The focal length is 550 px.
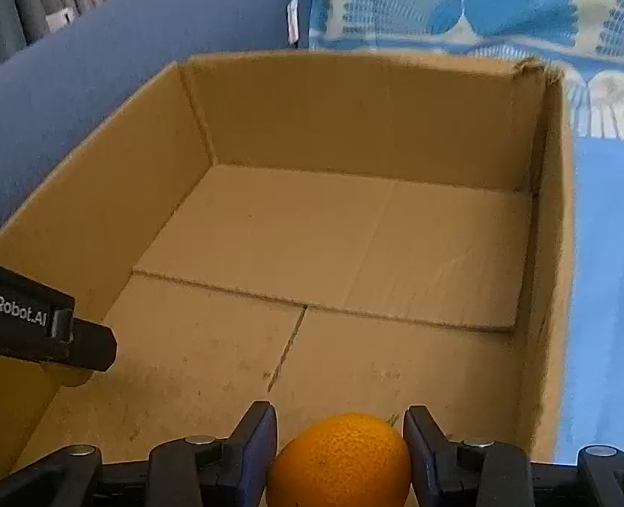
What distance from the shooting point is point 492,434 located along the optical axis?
25.4cm

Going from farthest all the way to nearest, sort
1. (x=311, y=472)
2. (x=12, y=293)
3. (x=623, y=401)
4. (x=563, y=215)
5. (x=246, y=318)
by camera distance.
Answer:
(x=246, y=318)
(x=623, y=401)
(x=563, y=215)
(x=12, y=293)
(x=311, y=472)

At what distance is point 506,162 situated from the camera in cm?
36.8

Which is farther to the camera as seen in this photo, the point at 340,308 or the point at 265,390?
the point at 340,308

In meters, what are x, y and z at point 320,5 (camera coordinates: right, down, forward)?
(0.008, -0.303, 0.629)

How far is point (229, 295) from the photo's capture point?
36.1cm

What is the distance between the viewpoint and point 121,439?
0.951ft

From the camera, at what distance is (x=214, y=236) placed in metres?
0.403

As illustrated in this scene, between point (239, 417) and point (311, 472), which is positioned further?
point (239, 417)

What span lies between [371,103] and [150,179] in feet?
0.558

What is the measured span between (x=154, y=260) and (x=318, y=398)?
0.564ft

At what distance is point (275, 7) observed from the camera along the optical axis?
1.912 feet

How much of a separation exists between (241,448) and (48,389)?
0.265 meters

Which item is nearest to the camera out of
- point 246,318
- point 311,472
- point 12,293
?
point 311,472

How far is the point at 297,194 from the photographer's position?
424 mm

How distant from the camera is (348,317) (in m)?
0.331

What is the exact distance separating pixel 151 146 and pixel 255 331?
0.539 ft

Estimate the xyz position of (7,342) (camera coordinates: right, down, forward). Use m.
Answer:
(-0.083, 0.023, 0.133)

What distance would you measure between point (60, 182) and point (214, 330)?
136 millimetres

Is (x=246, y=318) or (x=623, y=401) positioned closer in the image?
(x=623, y=401)

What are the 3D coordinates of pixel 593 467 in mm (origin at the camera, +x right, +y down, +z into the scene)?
(48, 36, 80)

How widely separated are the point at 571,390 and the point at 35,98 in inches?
16.60

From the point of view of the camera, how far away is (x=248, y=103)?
417 mm
